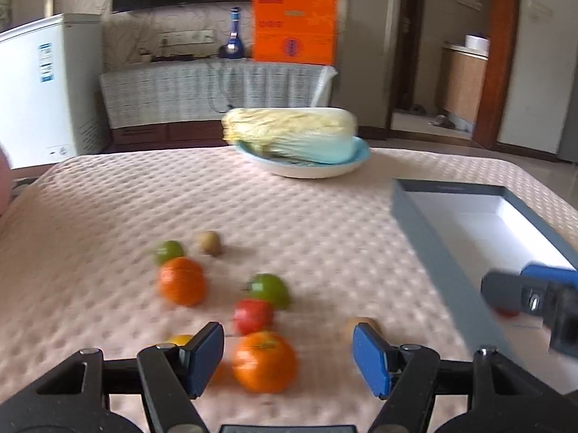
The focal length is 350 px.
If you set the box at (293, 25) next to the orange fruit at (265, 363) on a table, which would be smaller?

orange fruit

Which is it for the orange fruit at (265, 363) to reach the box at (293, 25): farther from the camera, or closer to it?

farther

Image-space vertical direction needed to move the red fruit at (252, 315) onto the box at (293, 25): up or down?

up

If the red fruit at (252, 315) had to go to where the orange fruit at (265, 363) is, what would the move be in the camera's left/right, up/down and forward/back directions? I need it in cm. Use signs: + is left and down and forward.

(-1.1, 2.2, -3.4)

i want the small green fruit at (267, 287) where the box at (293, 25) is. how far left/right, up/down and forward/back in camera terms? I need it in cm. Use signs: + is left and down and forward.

(-4.1, -112.4, 119.2)

